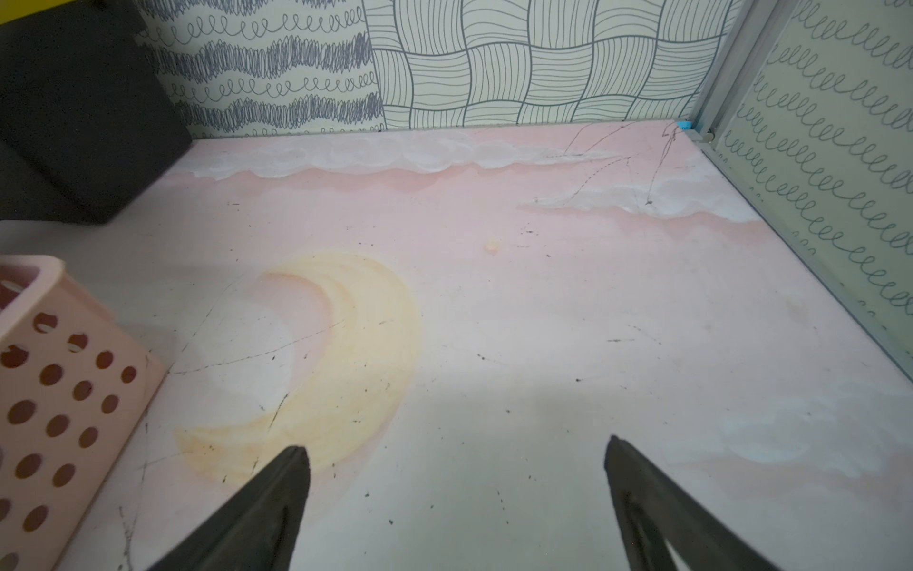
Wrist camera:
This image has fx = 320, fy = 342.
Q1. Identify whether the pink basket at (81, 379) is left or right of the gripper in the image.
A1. Left.

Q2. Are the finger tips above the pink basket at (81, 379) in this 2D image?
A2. No.

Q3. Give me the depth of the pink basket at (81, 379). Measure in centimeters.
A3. 14.9 cm.

